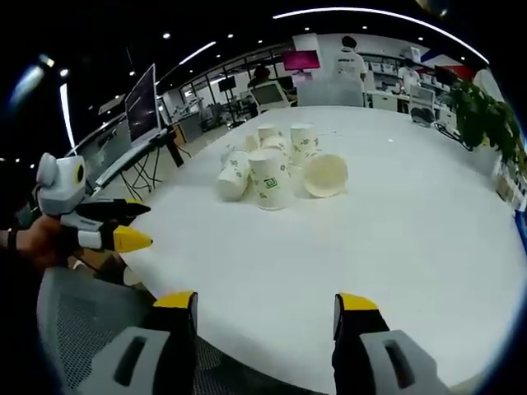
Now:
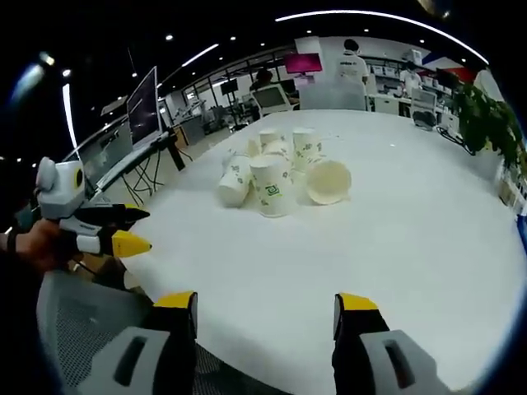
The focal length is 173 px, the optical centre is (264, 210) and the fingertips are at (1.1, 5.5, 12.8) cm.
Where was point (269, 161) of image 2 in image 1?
[267, 155]
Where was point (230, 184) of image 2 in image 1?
[229, 178]
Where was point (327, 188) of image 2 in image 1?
[324, 181]
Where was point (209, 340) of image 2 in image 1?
[210, 335]
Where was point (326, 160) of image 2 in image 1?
[322, 153]
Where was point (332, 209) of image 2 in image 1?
[329, 202]
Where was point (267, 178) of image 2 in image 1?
[265, 171]
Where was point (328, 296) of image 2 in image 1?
[328, 295]
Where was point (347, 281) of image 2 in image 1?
[345, 276]
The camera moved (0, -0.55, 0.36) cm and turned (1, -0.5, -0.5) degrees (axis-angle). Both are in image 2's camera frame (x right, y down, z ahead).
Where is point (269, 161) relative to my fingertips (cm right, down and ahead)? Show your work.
Same point in image 1: (267, 155)
Lens distortion: small
Without the rotation = (267, 155) rotated by (-1, 0.5, 0.5) degrees = (269, 158)
Parallax in y = 158 - 161 = -3 px, too small to triangulate
Depth by eye ≈ 23.7 cm
Right of the camera ≈ 0.7 cm
Down from the camera ≈ -6.9 cm
From the fingertips = (right, down, depth) - fingertips = (0.7, -6.9, 23.7) - (1.1, 5.5, 12.8) = (-0.4, -12.4, 10.9) cm
Between the fingers? no
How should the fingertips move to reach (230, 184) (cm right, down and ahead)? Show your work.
Same point in image 1: (229, 178)
Lens distortion: small
Without the rotation = (229, 178) rotated by (-1, 0.5, 0.5) degrees = (231, 181)
Parallax in y = 181 - 184 = -3 px, too small to triangulate
Depth by eye ≈ 28.3 cm
Right of the camera = (x - centre x) * depth / focal length = (230 - 264) * 28.3 / 173 = -5.6 cm
Down from the camera = (y - centre y) * depth / focal length = (184 - 210) * 28.3 / 173 = -4.3 cm
From the fingertips = (right, down, depth) - fingertips = (-5.6, -4.3, 28.3) - (1.1, 5.5, 12.8) = (-6.7, -9.8, 15.5) cm
Between the fingers? no
